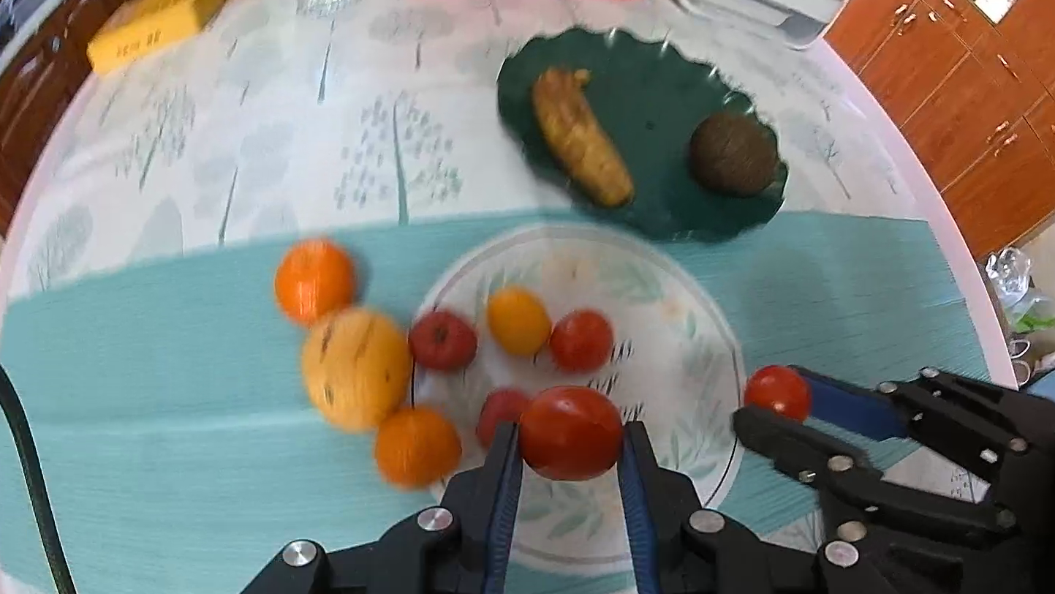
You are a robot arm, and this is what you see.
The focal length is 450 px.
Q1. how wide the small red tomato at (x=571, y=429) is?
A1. roughly 27 mm

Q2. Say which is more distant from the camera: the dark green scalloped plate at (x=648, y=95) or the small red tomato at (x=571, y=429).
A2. the dark green scalloped plate

